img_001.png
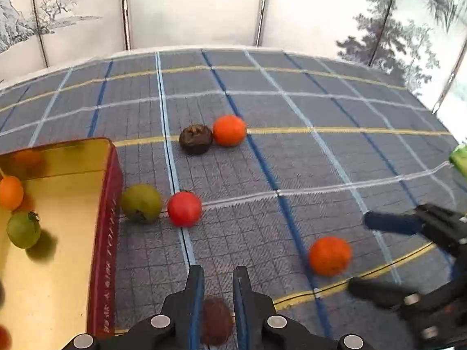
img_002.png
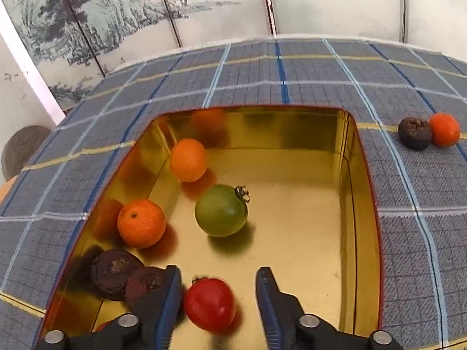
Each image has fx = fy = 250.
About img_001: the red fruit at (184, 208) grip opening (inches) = 1.3
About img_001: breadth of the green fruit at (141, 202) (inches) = 1.5
